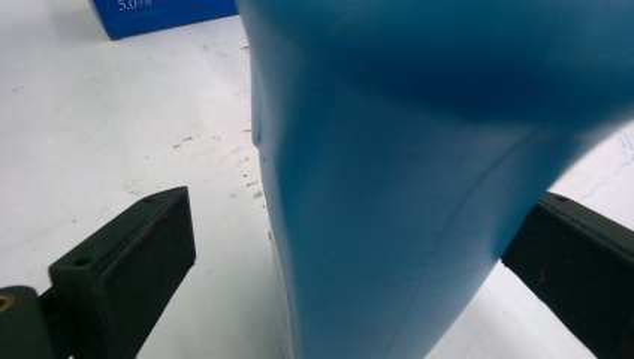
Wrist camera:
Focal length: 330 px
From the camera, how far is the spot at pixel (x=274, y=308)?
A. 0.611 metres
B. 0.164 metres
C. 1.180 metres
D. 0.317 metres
B. 0.164 metres

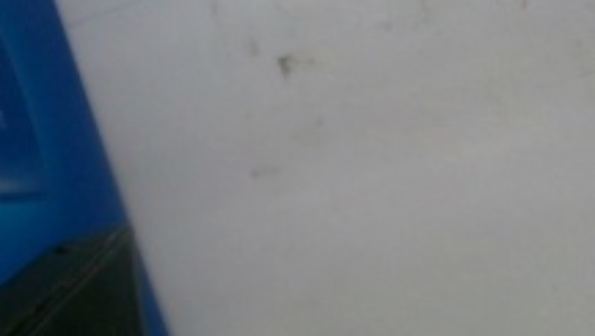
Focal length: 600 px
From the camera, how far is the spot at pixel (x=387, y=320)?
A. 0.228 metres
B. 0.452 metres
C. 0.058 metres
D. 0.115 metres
A. 0.228 metres

